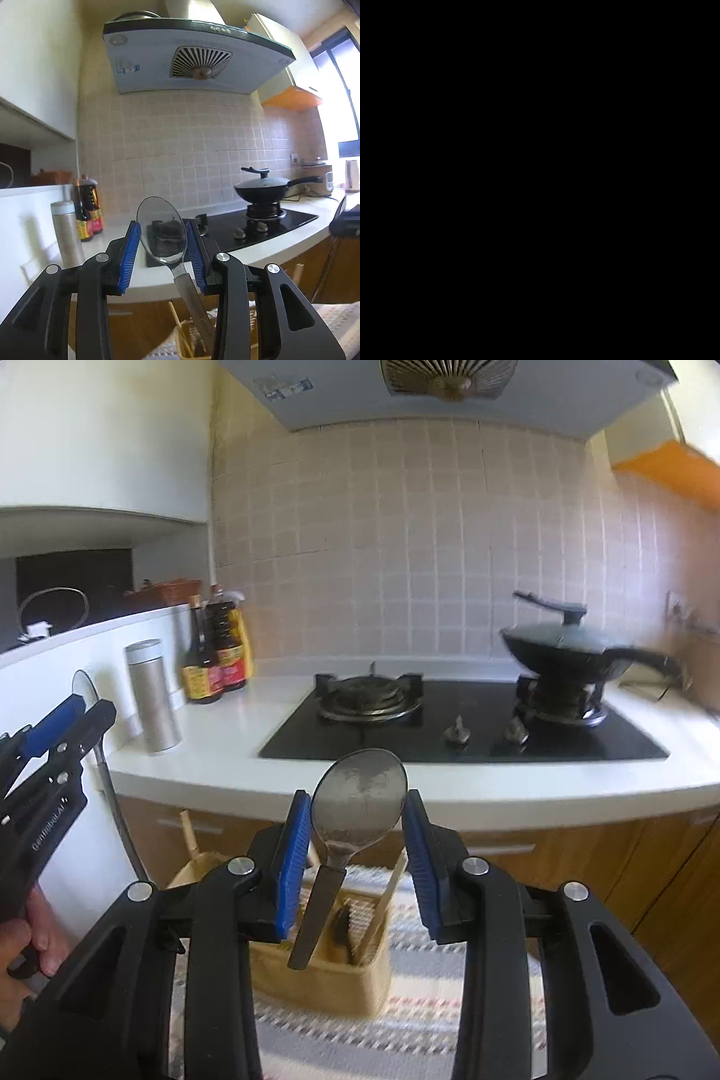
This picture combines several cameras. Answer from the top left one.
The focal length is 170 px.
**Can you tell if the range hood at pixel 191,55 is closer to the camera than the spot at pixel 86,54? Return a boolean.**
true

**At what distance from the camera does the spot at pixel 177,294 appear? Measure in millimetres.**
roughly 334 mm

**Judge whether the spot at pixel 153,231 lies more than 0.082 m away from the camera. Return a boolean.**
true

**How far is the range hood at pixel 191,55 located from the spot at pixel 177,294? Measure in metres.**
roughly 0.918 m

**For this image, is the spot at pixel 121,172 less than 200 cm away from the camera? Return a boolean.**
true

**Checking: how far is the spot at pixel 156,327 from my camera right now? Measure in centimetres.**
roughly 34.1 cm

